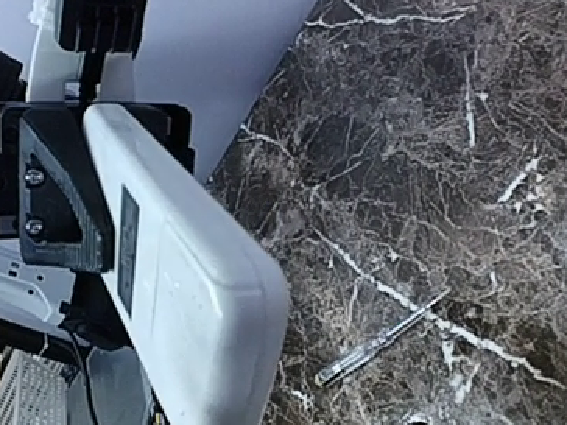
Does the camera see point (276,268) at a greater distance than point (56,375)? No.
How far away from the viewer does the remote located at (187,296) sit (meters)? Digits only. 0.108
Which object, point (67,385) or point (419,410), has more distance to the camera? point (67,385)
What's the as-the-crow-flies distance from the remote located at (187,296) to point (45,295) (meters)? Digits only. 0.464
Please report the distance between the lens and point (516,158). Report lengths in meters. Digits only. 0.342
